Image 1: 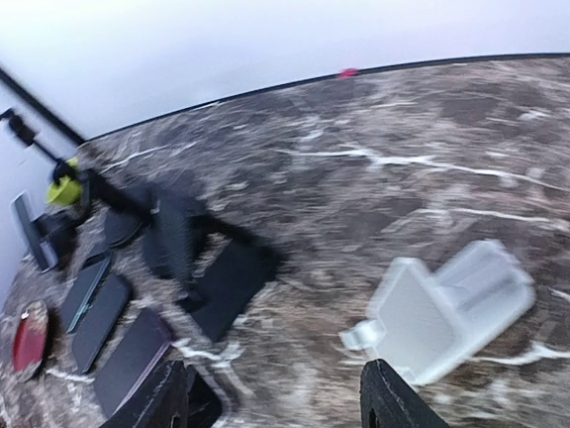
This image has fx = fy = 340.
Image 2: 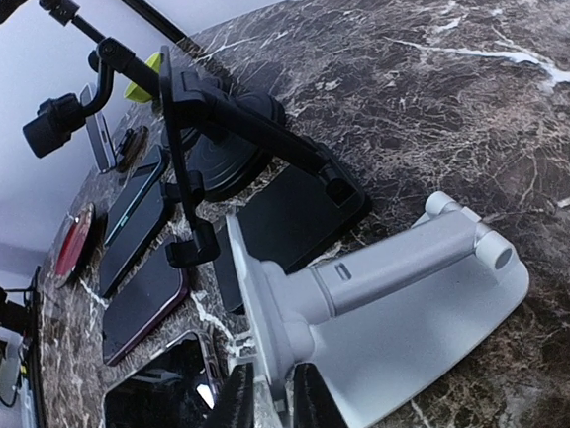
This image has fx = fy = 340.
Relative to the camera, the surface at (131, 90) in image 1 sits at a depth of 608 mm.
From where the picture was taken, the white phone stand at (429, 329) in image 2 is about 122 mm away.
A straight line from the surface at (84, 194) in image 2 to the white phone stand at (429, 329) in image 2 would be 733 mm long.
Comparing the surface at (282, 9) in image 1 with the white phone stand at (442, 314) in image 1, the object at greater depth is the surface at (282, 9) in image 1.
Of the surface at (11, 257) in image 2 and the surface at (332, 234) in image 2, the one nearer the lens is the surface at (332, 234) in image 2.
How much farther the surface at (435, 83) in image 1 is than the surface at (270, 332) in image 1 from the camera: 51 mm.
